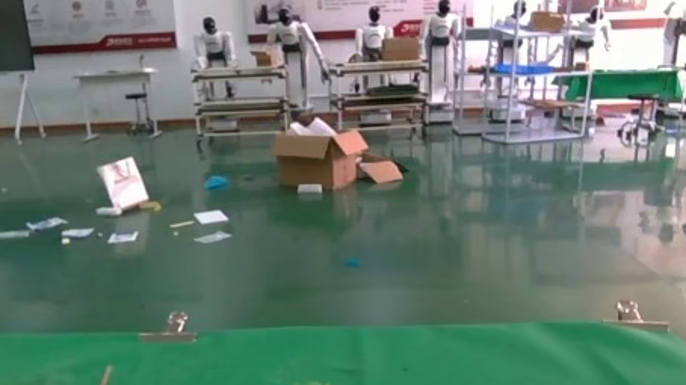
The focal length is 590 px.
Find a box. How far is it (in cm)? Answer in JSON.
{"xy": [310, 159], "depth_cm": 423.8}
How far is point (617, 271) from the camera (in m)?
3.092
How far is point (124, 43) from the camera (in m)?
6.715
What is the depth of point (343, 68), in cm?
642.8
